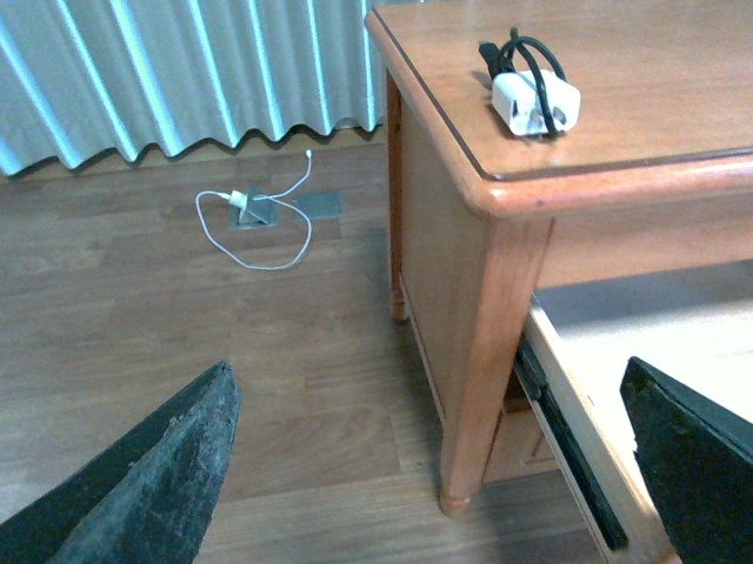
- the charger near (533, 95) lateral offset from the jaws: Right by 7.8cm
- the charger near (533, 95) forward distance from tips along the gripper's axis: 19.8cm
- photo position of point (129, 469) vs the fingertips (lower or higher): Lower
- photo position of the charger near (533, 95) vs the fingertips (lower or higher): Higher
